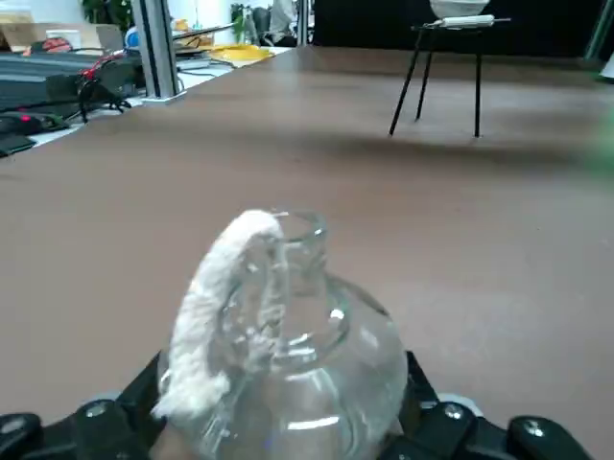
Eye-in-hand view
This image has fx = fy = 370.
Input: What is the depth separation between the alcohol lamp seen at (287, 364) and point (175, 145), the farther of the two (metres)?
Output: 0.325
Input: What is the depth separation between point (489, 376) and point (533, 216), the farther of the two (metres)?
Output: 0.135
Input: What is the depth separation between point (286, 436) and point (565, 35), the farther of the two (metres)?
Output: 1.331
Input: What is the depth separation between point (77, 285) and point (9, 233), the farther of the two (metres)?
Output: 0.046
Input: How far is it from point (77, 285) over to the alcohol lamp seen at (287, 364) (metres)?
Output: 0.168
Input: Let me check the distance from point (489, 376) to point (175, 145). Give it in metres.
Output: 0.395
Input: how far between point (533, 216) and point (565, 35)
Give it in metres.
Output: 1.587
